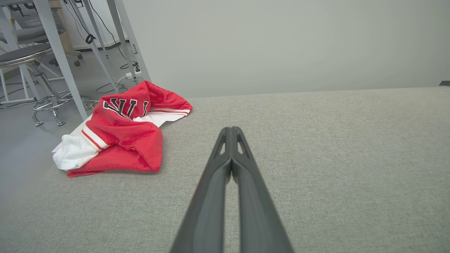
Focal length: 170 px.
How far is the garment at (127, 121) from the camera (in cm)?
33.8
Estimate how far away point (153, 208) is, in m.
0.23
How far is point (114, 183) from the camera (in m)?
0.27
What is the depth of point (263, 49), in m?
0.60
